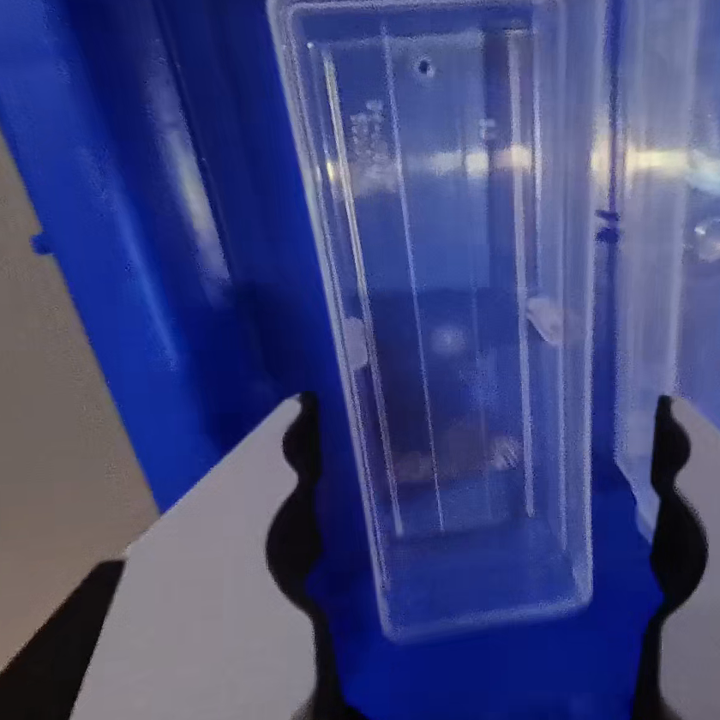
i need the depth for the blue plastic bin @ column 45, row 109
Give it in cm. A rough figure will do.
About 12 centimetres from the camera.
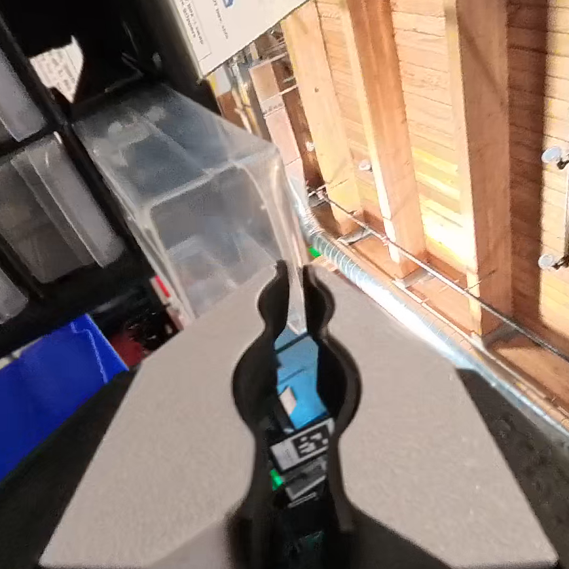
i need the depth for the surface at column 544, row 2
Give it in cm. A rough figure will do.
About 313 centimetres from the camera.
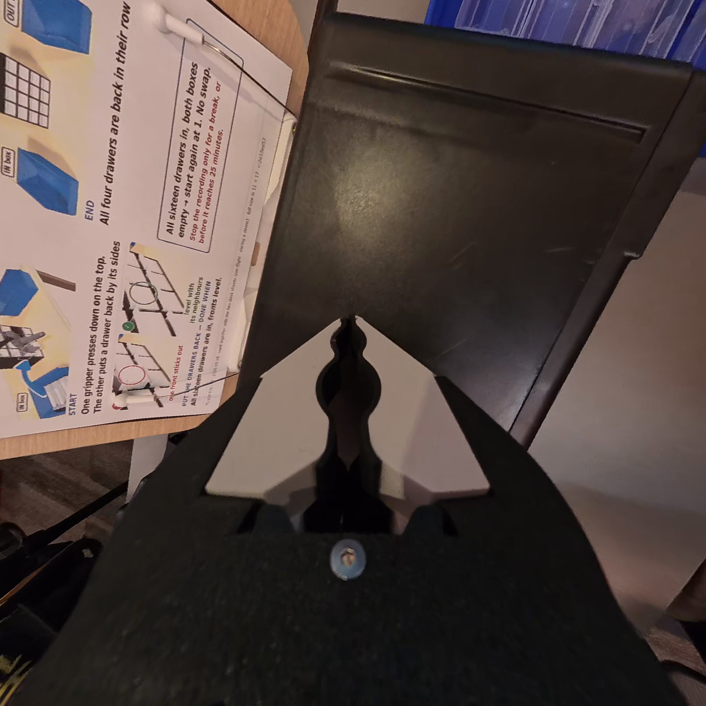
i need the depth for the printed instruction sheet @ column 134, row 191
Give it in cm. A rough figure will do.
About 18 centimetres from the camera.
